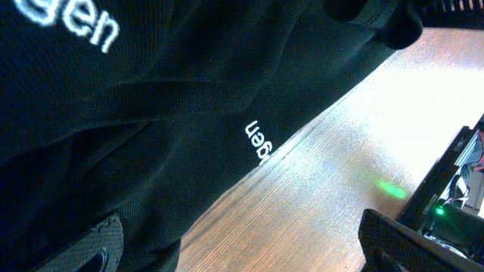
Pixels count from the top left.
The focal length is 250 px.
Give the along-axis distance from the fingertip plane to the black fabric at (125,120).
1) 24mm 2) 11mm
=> 2) 11mm
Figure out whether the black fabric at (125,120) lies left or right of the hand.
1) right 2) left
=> 2) left
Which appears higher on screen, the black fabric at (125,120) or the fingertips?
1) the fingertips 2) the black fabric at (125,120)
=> 2) the black fabric at (125,120)
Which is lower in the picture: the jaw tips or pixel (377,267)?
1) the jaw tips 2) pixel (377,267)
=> 2) pixel (377,267)
